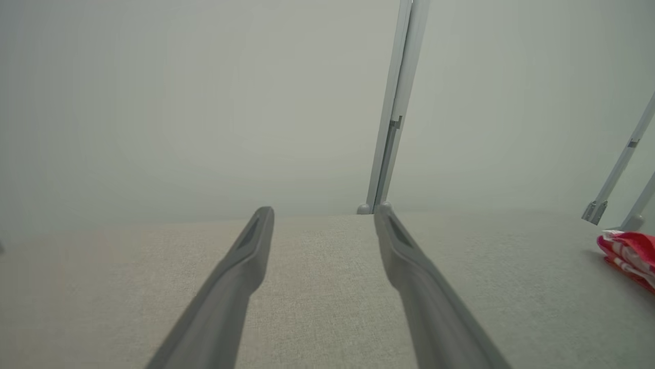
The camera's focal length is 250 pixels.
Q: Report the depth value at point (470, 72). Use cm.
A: about 68.6 centimetres
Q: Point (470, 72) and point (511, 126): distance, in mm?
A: about 246 millimetres
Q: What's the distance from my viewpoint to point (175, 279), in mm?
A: about 274 millimetres
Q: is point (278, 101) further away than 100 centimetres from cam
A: nope
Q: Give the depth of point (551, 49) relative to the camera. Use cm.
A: about 70.3 centimetres
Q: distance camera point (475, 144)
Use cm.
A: about 78.5 centimetres
